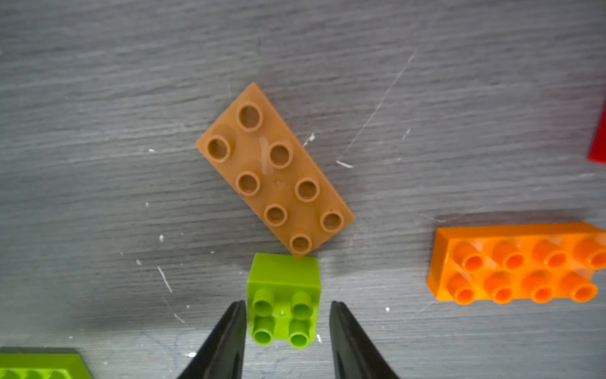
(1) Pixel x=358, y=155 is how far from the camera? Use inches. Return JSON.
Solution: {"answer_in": 3.4}
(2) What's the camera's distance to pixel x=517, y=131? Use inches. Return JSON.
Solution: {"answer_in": 3.1}
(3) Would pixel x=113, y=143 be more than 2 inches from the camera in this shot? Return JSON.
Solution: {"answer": true}
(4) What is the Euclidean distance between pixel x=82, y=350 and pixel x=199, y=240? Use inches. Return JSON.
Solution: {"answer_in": 4.9}
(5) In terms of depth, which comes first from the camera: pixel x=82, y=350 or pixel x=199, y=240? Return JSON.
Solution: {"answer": "pixel x=199, y=240"}
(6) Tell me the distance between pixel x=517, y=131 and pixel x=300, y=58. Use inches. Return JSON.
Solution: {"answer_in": 3.3}
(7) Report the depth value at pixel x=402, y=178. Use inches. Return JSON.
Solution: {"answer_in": 3.5}
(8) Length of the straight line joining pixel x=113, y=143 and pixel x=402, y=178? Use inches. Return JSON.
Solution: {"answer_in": 4.9}
